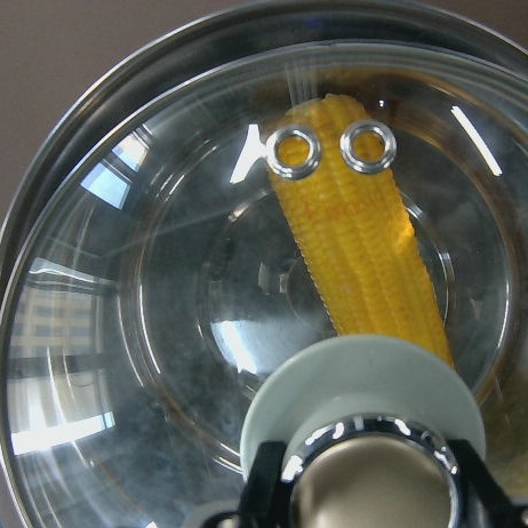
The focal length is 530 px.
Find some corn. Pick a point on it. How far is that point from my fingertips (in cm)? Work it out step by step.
Where the fingertips would meet: pixel (363, 469), depth ≈ 16.0 cm
Corn: pixel (348, 217), depth ≈ 21.8 cm
Forward = object depth - fingertip depth = 21.8 - 16.0 = 5.8 cm
Right of the fingertips ≈ -0.3 cm
Down from the fingertips ≈ -8.2 cm
Total distance = √(forward² + right² + down²) = √(5.8² + (-0.3)² + (-8.2)²) = 10.0 cm
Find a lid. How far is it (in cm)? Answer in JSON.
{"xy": [162, 292], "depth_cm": 25.5}
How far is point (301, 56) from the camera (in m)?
0.175
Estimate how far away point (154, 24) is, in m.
0.290
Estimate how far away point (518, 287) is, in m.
0.257
